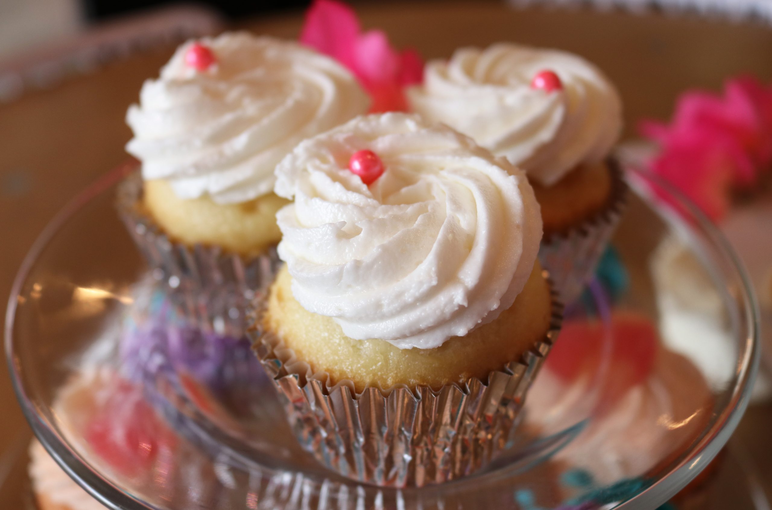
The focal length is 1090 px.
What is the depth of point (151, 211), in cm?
30.2
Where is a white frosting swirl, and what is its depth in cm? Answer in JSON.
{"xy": [404, 231], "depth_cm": 23.0}
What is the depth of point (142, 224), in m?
0.296
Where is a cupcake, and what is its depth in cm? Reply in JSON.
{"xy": [404, 298], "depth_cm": 22.4}
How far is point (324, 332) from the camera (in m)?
0.243
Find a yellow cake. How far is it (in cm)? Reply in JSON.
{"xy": [408, 362], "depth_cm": 23.8}
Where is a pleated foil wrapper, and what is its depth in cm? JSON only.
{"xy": [401, 415], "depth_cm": 24.2}
